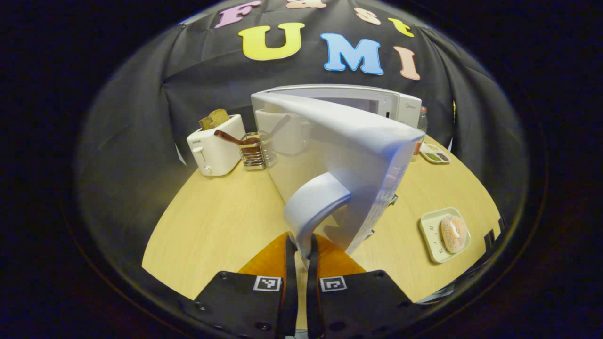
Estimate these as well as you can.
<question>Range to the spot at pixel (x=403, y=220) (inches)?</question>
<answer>10.8</answer>
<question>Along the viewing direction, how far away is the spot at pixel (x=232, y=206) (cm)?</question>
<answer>34.3</answer>
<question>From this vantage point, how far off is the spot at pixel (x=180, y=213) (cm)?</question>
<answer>31.4</answer>
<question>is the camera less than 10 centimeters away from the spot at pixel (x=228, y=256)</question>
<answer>No</answer>
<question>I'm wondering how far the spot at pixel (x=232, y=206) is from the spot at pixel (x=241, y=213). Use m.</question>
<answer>0.037</answer>
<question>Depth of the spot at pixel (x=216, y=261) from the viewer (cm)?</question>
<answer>21.6</answer>
